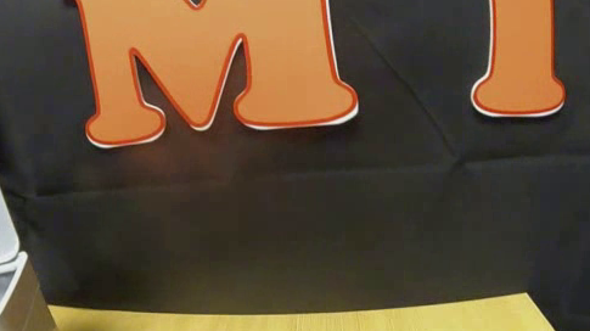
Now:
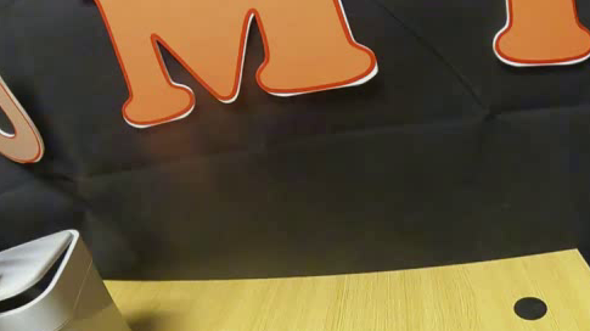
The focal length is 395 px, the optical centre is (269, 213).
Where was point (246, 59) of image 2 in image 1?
[226, 85]
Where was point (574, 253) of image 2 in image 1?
[525, 298]
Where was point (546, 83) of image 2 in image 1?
[516, 133]
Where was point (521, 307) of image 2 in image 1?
out of view
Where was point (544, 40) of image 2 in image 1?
[519, 91]
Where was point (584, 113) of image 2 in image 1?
[549, 163]
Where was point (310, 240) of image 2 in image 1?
[266, 276]
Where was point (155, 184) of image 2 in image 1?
[109, 208]
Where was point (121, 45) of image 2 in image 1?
[96, 56]
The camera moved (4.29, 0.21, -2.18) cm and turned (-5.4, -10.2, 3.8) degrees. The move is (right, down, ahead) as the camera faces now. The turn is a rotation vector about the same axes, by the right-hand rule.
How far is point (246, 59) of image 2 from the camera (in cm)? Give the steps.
Match in image 1: (226, 85)
Lens distortion: too large to triangulate
Depth by eye ~ 45.5 cm
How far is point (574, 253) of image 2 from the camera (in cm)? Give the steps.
Match in image 1: (525, 298)
Lens distortion: too large to triangulate
Depth by eye ~ 57.1 cm
